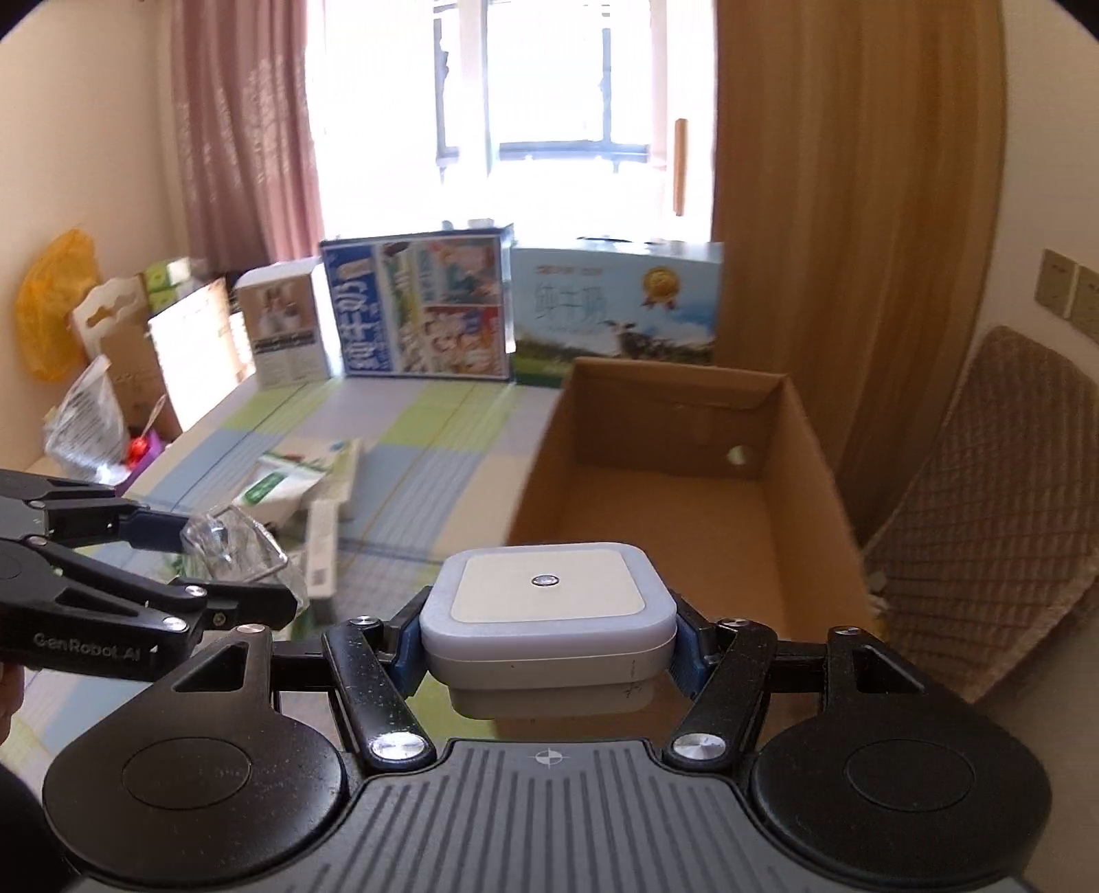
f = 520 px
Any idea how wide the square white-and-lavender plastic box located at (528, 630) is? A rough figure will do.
5 centimetres
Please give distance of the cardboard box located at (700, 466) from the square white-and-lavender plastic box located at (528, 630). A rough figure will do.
46 centimetres
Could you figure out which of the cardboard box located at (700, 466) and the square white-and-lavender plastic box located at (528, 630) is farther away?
the cardboard box
